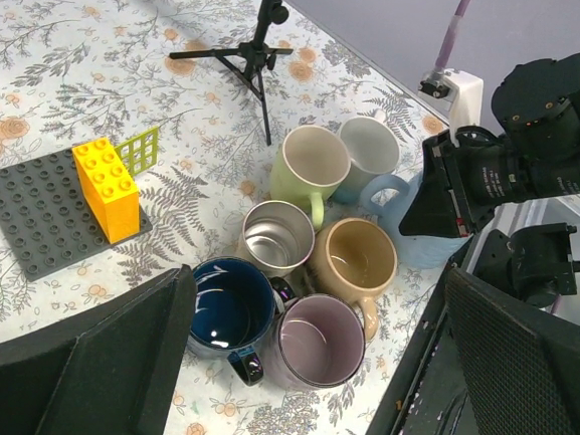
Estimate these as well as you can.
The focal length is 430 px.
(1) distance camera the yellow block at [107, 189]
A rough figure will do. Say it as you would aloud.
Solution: Three hundred ninety-four millimetres
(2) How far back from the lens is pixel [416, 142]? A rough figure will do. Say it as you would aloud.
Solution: Six hundred eighty-nine millimetres
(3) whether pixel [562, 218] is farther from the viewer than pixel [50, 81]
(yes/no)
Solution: Yes
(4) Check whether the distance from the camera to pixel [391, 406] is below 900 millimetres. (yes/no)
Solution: Yes
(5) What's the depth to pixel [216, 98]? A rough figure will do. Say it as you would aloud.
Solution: Six hundred ten millimetres
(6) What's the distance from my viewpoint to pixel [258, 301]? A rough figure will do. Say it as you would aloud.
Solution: Four hundred forty-seven millimetres
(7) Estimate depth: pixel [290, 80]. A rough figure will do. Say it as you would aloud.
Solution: Six hundred sixty-six millimetres
